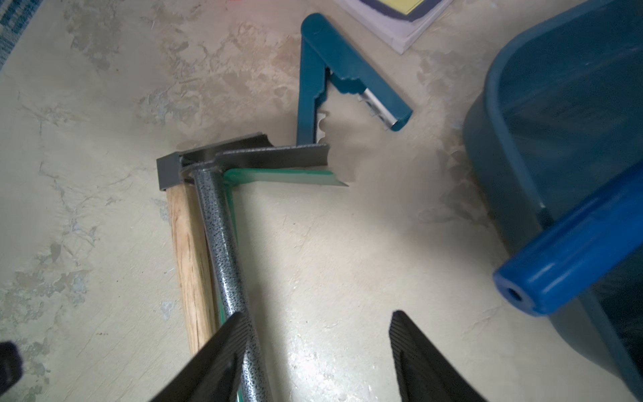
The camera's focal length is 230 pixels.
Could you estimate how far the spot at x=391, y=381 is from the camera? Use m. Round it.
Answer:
About 0.21 metres
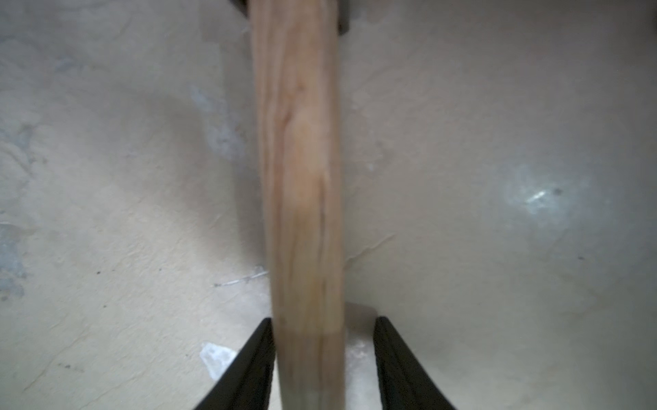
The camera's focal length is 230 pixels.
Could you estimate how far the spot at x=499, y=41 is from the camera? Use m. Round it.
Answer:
About 0.08 metres
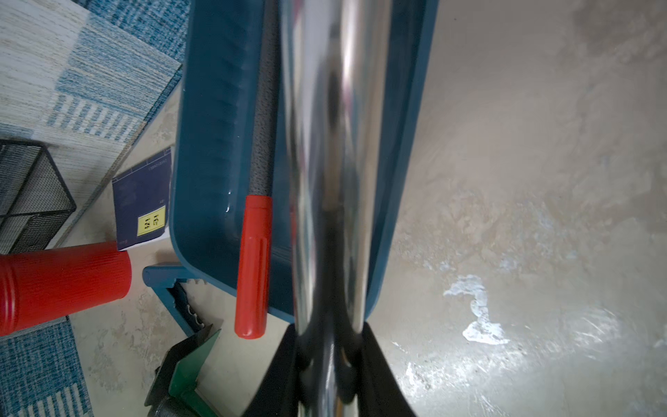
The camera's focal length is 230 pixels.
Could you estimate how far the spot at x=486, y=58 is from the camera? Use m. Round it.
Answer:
About 0.20 metres
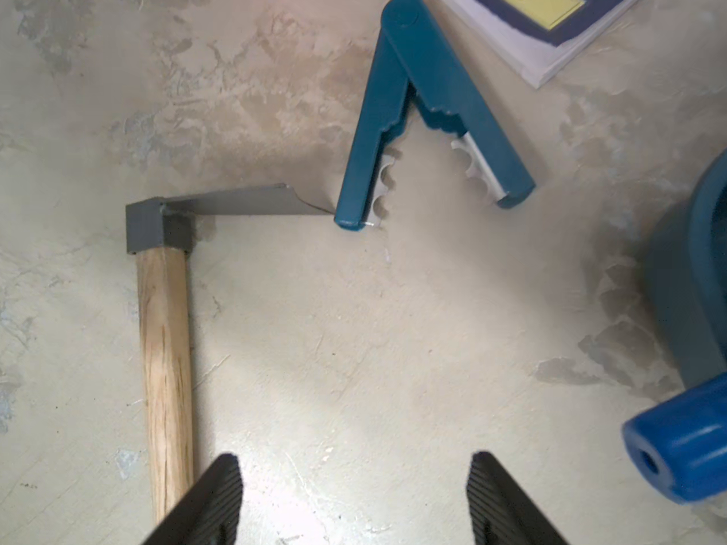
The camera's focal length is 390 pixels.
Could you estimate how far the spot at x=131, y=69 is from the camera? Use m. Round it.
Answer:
About 0.30 metres
